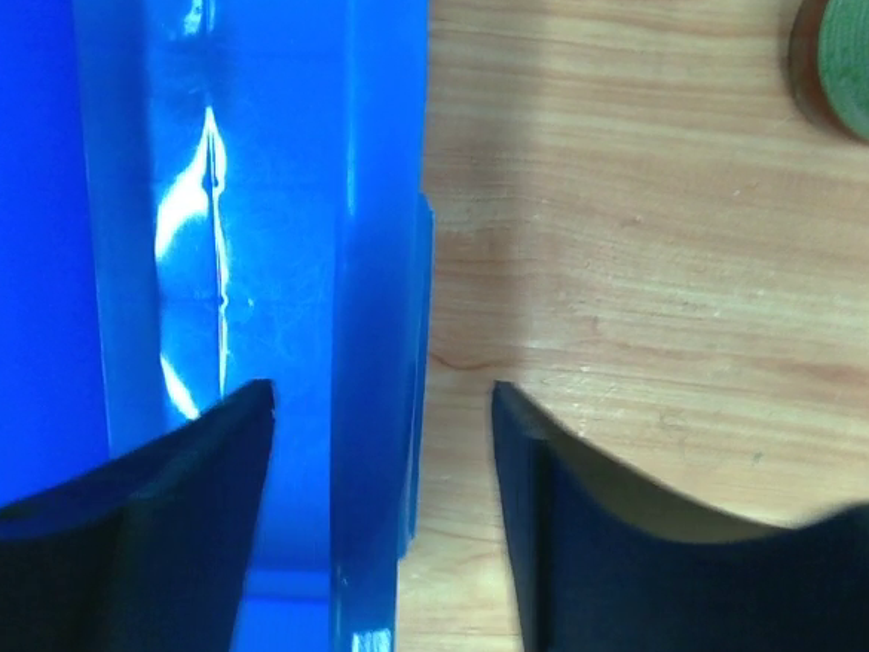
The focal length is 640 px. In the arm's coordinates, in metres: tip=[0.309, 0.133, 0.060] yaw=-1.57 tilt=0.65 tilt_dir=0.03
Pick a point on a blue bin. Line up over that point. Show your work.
Blue bin: at (107, 219)
Spot straight below the gripper: (380, 396)
Offset right in the picture ≈ -0.079 m
Offset up in the picture ≈ 0.038 m
Picture right, in the arm's axes = (cos(yaw), sin(yaw)) = (cos(-1.57), sin(-1.57)) = (0.001, -1.000)
Picture up, in the arm's axes = (-sin(yaw), cos(yaw)) = (1.000, 0.001)
Move = offset right · picture right + offset up · picture up = -0.079 · (0.001, -1.000) + 0.038 · (1.000, 0.001) = (0.038, 0.079) m
New position = tip + move = (0.309, 0.133) + (0.038, 0.079) = (0.347, 0.212) m
Length of the move = √(0.038² + 0.079²) = 0.088 m
Lined up to begin with (within 0.02 m)? 0.088 ≥ 0.02, so no
